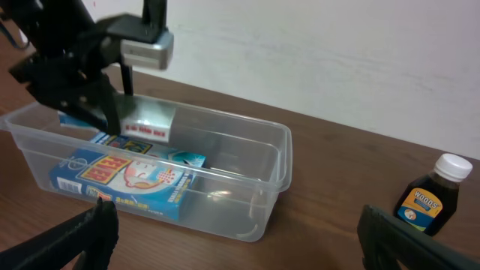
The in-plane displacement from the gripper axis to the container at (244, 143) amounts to 7 mm to the right and 87 mm down.
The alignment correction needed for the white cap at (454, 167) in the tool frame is 238 mm to the right and 73 mm down.
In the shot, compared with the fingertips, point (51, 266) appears lower.
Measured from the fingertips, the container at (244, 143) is 258 mm away.
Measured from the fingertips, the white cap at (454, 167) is 295 mm away.
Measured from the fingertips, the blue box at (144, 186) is 205 mm away.
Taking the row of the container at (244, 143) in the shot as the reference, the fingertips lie below it.
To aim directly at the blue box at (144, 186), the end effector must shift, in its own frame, down.
